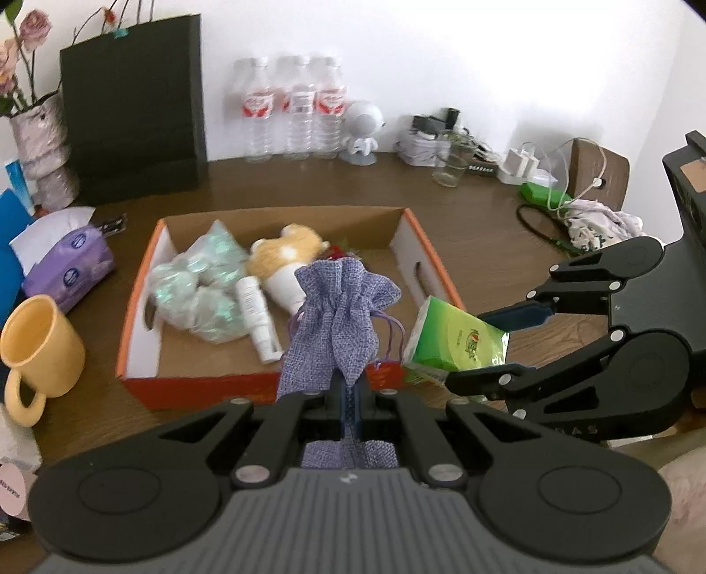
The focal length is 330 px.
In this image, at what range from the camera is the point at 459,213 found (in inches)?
23.34

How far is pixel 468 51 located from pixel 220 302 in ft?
2.478

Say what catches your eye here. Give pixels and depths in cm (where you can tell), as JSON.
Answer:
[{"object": "cardboard tray", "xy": [145, 388], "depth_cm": 24.3}, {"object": "purple drawstring pouch", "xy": [339, 318], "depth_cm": 16.5}, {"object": "yellow mug", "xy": [39, 349]}]

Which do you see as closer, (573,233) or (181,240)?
(181,240)

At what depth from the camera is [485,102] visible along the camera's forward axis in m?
0.695

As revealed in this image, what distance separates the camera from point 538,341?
0.407m

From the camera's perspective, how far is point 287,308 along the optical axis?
13.83 inches

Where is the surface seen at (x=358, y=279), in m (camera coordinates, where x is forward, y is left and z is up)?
(0.169, -0.004, 0.009)

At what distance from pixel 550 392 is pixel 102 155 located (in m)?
0.684

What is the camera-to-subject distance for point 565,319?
44.4 centimetres

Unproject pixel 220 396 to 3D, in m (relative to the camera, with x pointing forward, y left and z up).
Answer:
(0.273, 0.118, -0.090)

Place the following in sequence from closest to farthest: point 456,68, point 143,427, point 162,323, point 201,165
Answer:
point 143,427 → point 162,323 → point 201,165 → point 456,68

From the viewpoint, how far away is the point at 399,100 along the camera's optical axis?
652 millimetres

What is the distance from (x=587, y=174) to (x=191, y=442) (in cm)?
104.2

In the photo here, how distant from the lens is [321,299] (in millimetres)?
170

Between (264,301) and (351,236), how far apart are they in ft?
0.554

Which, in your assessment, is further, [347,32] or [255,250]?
[347,32]

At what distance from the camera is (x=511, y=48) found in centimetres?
57.8
